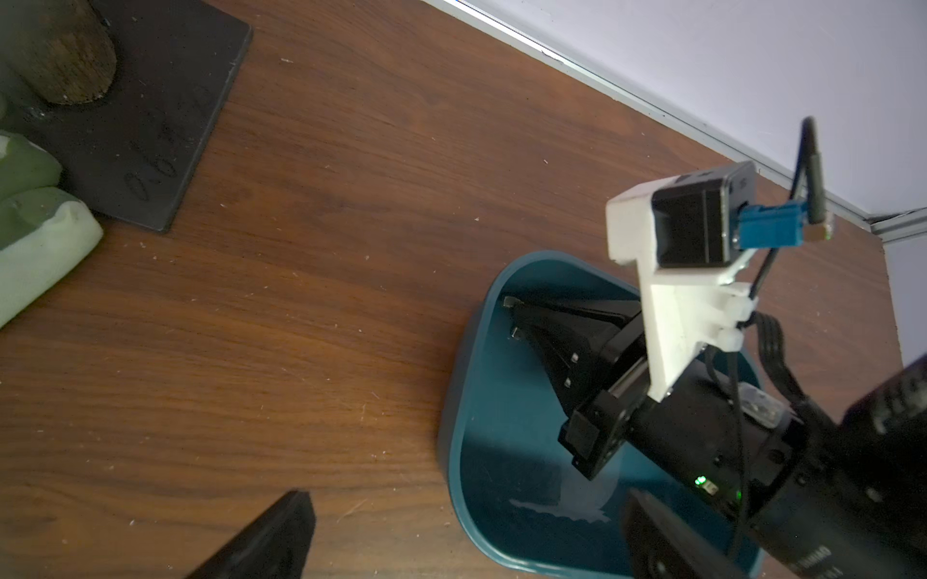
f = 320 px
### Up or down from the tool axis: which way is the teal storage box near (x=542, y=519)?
down

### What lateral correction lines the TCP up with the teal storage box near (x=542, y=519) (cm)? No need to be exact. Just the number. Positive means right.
+6

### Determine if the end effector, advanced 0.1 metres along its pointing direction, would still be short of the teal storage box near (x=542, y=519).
no

